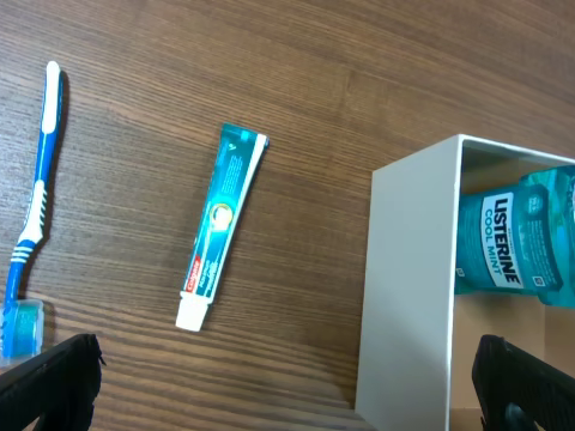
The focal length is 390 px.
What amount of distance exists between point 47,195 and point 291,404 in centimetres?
21.5

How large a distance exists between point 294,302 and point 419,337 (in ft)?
0.31

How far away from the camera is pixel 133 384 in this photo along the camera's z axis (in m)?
0.25

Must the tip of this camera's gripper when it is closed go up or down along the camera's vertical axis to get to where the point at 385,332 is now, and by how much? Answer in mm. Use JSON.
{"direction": "down", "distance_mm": 45}

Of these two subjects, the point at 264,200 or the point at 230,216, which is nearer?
the point at 230,216

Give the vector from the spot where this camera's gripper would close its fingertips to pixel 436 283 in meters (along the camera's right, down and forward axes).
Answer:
(0.083, 0.004, 0.119)

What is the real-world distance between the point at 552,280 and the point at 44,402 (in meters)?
0.22

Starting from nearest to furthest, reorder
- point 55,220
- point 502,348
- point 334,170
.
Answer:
point 502,348 < point 55,220 < point 334,170

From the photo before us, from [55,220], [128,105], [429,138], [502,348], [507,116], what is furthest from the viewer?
[507,116]

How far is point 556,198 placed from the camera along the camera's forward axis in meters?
0.20

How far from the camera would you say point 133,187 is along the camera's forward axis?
26.1 centimetres

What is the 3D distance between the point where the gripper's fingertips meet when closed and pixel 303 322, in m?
0.19

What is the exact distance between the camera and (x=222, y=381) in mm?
263

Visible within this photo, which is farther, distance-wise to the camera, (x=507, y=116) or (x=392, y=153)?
(x=507, y=116)

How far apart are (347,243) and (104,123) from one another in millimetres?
193

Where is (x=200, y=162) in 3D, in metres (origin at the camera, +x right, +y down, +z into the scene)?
(-0.061, -0.038, 0.276)

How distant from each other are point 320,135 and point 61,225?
0.629 ft

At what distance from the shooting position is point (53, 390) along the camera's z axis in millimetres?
77

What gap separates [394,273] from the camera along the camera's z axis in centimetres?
25.9

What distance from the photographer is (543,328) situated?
341mm

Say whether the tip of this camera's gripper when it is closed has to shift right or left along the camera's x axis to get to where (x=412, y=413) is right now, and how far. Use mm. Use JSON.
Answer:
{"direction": "right", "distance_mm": 72}

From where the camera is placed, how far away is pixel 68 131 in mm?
254

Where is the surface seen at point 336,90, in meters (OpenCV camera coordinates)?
(0.039, -0.101, 0.313)

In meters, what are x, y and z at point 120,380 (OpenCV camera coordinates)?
(-0.106, 0.105, 0.246)

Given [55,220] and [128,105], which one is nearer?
[55,220]

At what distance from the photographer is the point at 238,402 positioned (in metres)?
0.26

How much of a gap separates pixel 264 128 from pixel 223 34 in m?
0.08
